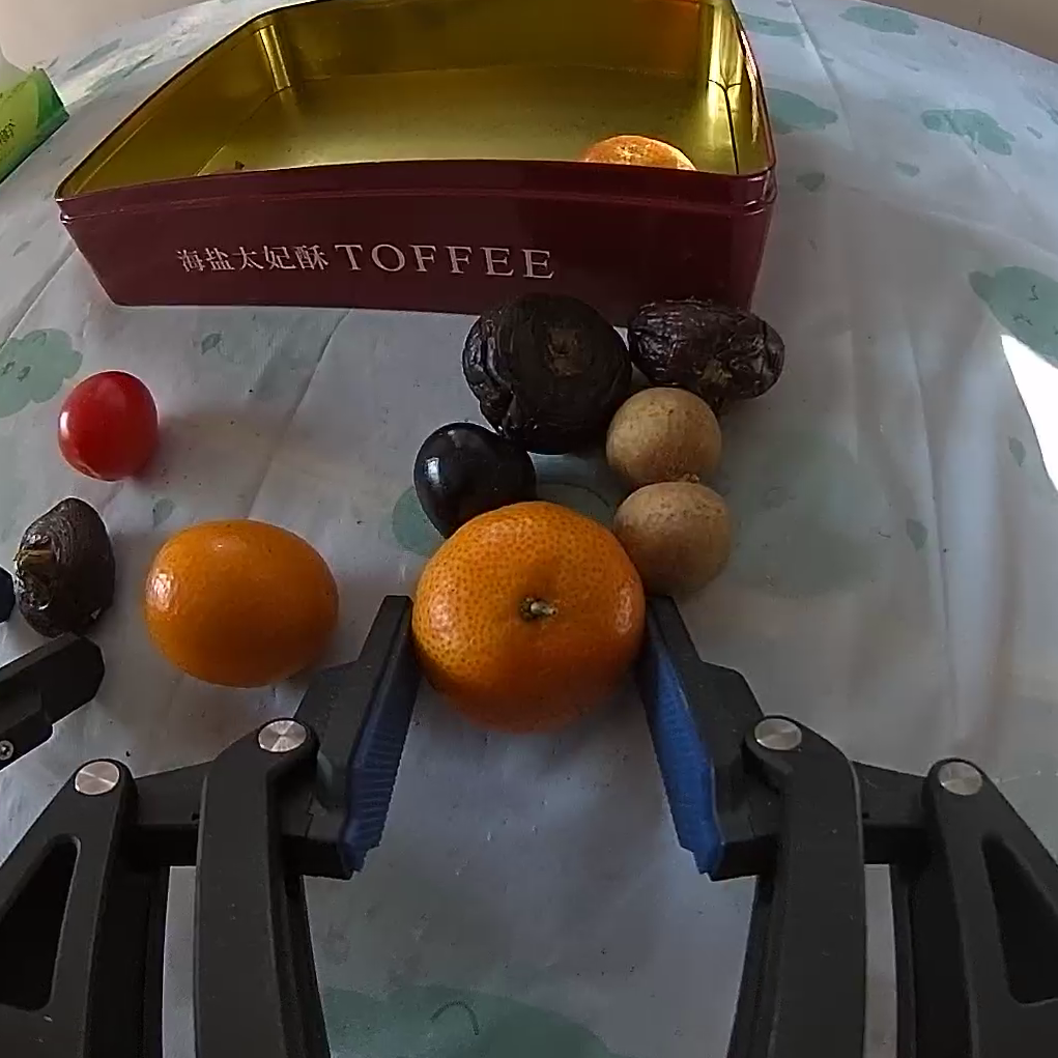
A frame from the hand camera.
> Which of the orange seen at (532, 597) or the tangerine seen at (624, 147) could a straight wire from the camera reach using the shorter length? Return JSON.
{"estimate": "the orange"}
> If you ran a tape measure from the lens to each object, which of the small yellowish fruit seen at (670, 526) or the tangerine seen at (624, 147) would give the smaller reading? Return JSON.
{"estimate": "the small yellowish fruit"}
